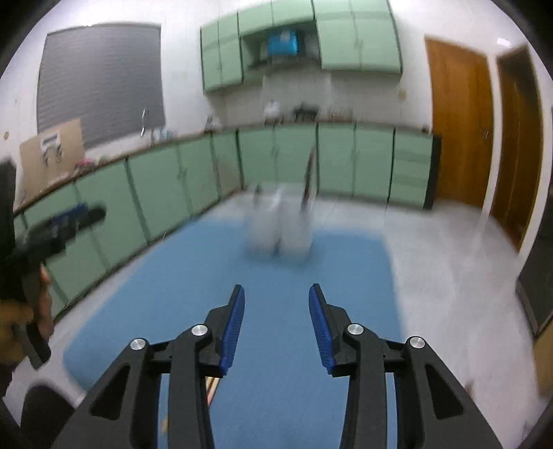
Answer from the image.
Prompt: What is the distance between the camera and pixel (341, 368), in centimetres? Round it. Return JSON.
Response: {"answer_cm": 6}

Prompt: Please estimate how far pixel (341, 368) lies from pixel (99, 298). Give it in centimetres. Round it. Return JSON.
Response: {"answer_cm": 156}

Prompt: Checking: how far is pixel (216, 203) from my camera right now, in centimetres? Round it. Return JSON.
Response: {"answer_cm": 222}

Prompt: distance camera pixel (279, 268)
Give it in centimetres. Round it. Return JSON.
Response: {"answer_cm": 43}

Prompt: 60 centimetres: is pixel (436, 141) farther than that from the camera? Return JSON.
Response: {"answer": true}

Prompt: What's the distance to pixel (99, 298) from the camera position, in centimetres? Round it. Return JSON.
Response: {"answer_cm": 99}

